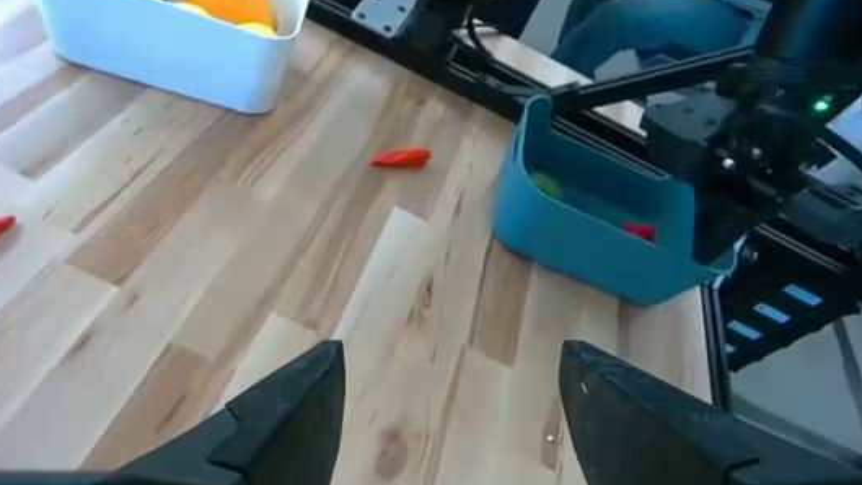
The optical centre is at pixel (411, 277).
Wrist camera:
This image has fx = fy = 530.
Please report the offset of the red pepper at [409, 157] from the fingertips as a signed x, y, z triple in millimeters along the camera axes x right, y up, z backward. -11, 128, -369
